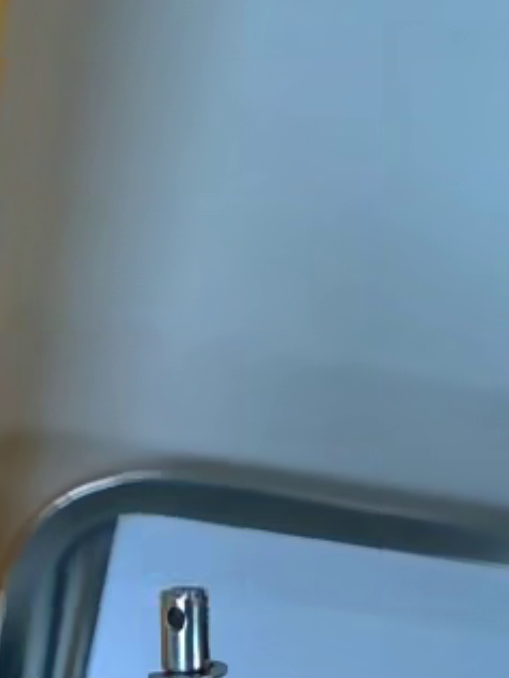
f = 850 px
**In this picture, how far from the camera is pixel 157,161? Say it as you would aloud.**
Twenty-two centimetres.

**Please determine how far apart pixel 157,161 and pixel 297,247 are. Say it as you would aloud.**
Four centimetres.

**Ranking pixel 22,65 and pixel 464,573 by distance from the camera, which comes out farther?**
Pixel 464,573.

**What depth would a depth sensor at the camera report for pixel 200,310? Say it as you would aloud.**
Twenty-three centimetres.

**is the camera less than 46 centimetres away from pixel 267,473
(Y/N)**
Y.

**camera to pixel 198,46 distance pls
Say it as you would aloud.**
Twenty-two centimetres.

